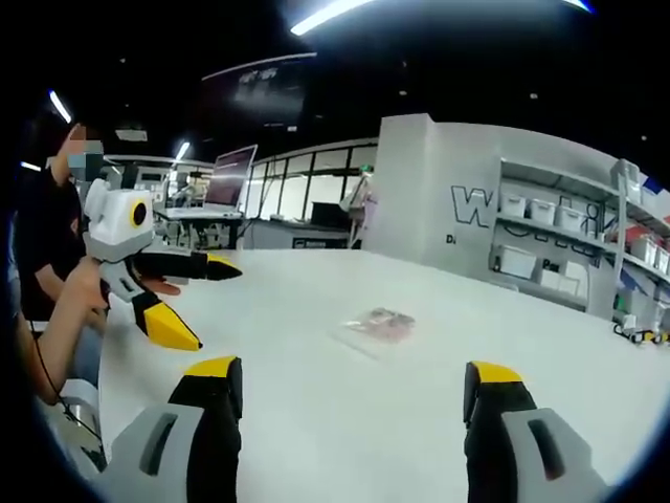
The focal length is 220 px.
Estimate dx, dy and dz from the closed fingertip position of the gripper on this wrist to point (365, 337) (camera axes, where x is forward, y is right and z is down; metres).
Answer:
(0.183, 0.016, 0.055)

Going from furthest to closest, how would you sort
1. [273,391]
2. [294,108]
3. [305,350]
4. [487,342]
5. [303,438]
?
1. [294,108]
2. [487,342]
3. [305,350]
4. [273,391]
5. [303,438]

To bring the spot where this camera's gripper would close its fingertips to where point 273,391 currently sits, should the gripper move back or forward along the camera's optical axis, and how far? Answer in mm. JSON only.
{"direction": "forward", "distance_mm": 47}

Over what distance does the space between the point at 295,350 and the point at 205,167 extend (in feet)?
19.192

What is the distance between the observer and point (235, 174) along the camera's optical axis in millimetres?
696

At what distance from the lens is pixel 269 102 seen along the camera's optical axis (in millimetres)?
592

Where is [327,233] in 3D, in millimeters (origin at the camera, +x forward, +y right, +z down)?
(2969, -265, -389)

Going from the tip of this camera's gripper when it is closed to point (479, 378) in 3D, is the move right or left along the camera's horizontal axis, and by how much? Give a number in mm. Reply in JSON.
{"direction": "right", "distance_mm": 50}

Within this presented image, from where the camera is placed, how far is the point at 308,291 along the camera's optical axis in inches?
18.44

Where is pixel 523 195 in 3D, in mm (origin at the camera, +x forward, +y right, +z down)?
(2008, 2173, -820)

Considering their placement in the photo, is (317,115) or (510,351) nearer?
(510,351)

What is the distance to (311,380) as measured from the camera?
0.660ft

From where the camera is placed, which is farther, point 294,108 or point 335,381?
point 294,108

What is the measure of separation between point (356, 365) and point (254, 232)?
2.945 m

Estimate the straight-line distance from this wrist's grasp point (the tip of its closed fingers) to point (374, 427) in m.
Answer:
0.088

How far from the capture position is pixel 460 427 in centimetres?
14.6

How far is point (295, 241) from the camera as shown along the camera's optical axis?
2.545 metres

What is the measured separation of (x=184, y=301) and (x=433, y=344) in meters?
0.408

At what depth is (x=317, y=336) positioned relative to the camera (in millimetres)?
292

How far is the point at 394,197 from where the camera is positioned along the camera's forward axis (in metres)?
2.970

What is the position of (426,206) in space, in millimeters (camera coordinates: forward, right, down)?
(2793, 1067, -740)

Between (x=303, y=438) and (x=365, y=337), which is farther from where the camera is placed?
(x=365, y=337)

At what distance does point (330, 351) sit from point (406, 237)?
2813 millimetres

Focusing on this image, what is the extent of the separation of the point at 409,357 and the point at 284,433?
194 millimetres

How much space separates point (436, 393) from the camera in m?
0.199

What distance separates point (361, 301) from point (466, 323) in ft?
0.772

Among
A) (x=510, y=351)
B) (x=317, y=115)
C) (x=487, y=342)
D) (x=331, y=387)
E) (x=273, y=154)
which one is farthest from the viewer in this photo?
(x=273, y=154)
